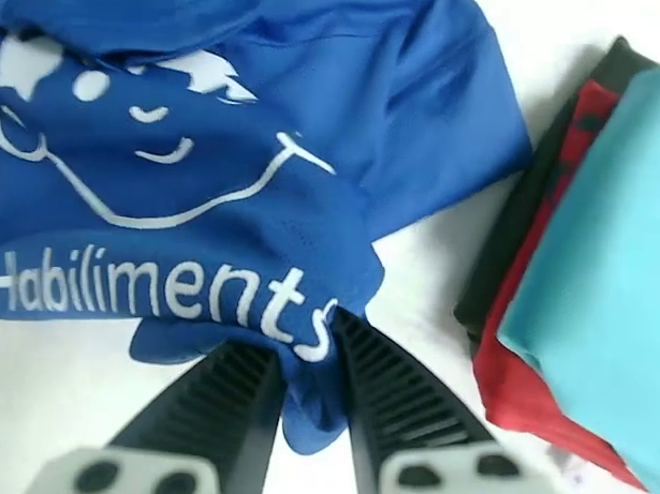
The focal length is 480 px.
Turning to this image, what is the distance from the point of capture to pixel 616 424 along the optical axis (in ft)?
0.516

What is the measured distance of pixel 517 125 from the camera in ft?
0.623

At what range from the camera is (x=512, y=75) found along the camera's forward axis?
210 millimetres

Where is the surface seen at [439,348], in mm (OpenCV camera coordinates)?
(49, 46, 216)

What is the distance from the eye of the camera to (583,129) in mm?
192

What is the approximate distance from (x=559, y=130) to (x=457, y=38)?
60 mm

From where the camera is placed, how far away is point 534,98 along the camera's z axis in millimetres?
212

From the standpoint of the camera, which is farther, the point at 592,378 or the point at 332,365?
the point at 592,378

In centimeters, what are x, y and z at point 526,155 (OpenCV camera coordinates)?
(8.2, -3.8, 20.0)

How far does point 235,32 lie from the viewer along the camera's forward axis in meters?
0.176

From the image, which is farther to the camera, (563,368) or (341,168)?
(341,168)

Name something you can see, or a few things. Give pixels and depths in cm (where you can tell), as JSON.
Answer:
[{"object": "dark shirt", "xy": [512, 255], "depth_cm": 20.0}, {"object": "blue shirt", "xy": [201, 186]}]

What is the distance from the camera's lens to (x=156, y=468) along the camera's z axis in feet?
0.239

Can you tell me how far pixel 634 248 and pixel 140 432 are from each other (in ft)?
0.522

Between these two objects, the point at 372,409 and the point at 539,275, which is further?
the point at 539,275

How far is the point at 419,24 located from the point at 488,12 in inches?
1.69

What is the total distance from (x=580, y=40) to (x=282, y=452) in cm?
22.4

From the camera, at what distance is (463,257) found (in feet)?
0.701
